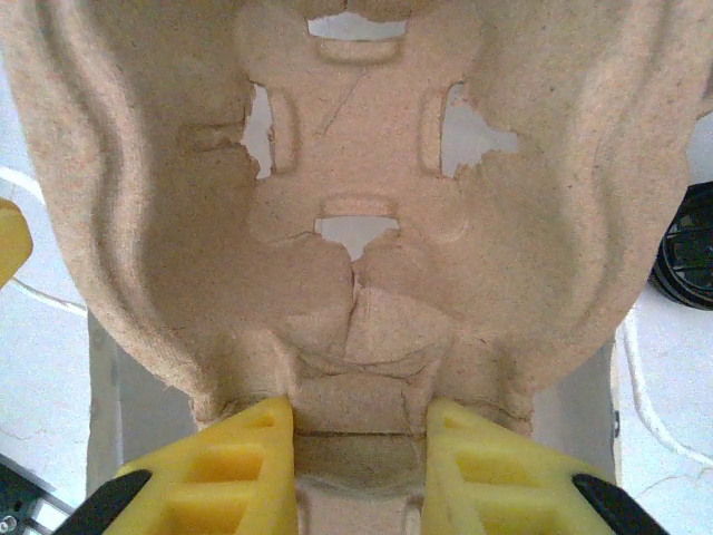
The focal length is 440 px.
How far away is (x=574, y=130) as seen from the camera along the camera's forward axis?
0.230 ft

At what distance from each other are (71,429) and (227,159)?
0.420 m

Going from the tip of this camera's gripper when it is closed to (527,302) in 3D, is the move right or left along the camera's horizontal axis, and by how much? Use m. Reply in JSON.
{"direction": "right", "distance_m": 0.034}

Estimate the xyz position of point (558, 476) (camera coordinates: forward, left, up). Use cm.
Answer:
(6.3, -3.0, -3.0)

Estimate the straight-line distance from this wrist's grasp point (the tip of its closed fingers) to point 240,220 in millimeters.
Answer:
55

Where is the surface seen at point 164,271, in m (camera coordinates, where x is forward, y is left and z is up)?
(0.085, 0.037, -0.001)

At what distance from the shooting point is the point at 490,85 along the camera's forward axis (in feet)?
0.307

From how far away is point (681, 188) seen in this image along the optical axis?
0.068m

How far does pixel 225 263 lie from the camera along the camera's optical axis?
100 mm

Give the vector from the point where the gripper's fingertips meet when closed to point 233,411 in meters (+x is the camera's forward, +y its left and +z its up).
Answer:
(0.001, 0.028, 0.002)

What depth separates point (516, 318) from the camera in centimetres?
9.0

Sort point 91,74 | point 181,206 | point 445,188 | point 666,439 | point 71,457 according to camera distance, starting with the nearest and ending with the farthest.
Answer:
point 91,74 < point 181,206 < point 445,188 < point 666,439 < point 71,457

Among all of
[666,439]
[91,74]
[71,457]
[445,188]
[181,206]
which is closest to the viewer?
[91,74]

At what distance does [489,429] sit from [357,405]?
2.7 centimetres

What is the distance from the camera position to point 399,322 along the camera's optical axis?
9.6 centimetres

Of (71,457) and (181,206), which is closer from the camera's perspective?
(181,206)

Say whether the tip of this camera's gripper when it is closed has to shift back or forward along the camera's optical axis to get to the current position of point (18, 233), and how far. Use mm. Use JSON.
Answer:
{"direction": "forward", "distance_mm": 40}

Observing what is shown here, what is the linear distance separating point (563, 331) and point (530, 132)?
0.038 meters

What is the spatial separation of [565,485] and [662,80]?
0.060 metres

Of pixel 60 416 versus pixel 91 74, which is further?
pixel 60 416

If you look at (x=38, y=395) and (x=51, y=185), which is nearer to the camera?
(x=51, y=185)

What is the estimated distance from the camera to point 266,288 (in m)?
0.101

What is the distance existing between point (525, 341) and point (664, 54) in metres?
0.053

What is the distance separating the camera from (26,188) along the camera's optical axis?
1.339 ft

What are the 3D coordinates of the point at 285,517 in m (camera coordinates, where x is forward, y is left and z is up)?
(0.064, 0.010, -0.037)

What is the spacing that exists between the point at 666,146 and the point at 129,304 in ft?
0.306

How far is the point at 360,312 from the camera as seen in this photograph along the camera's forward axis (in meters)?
0.098
